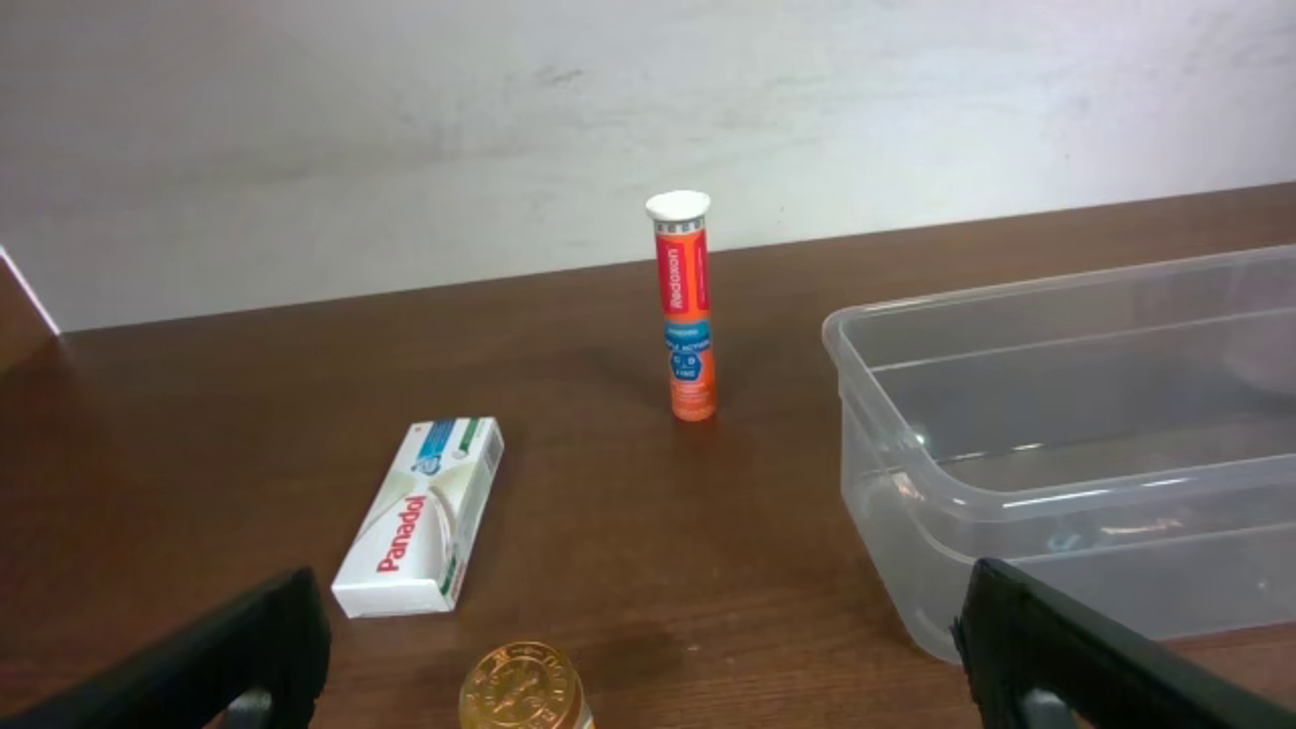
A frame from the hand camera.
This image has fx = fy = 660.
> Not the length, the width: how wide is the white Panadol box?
6 cm
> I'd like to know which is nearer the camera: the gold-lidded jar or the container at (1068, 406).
The gold-lidded jar
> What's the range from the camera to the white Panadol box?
29 cm
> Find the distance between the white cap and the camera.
34 cm
